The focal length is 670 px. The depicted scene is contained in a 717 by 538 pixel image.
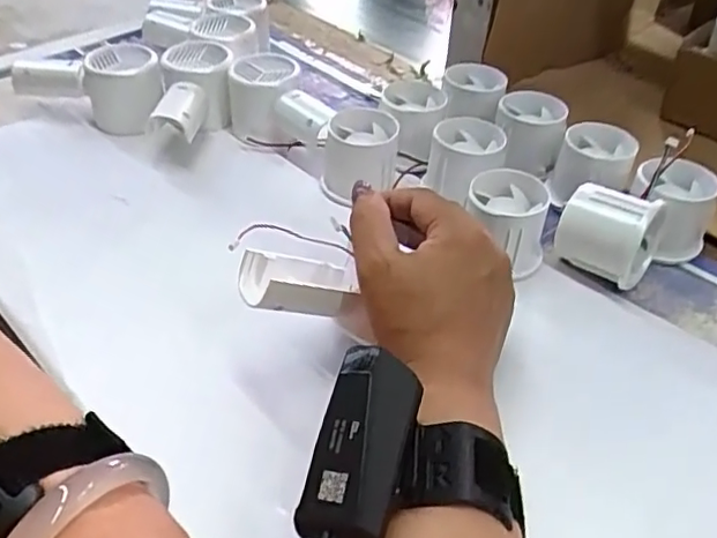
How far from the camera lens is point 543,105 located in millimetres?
513

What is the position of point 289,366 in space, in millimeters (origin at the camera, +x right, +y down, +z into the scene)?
(-39, 54, 373)

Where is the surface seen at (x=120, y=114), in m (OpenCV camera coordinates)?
(-0.189, -0.123, 0.532)

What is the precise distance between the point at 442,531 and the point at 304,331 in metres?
0.164

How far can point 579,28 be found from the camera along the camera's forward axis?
63.0 centimetres

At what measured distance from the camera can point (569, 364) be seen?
388 millimetres

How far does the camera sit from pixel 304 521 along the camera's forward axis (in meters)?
0.236

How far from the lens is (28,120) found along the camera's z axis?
0.539 m

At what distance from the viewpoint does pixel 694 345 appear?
39.1 cm

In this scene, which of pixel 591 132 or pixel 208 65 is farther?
pixel 208 65

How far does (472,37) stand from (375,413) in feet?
1.442

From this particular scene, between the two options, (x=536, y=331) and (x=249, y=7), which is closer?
(x=536, y=331)

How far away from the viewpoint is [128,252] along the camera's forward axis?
428mm

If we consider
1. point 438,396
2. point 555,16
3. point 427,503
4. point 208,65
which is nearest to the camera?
point 427,503

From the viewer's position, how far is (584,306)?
1.371 ft

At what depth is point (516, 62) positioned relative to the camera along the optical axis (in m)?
0.650

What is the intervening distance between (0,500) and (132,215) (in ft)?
0.901

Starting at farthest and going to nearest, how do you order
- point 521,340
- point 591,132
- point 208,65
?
1. point 208,65
2. point 591,132
3. point 521,340

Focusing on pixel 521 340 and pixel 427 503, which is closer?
pixel 427 503

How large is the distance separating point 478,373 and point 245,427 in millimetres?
125

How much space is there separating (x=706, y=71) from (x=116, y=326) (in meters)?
0.509

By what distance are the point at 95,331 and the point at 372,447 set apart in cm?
21.5

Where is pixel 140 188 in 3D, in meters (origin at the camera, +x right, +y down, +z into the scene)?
(-0.154, -0.057, 0.473)
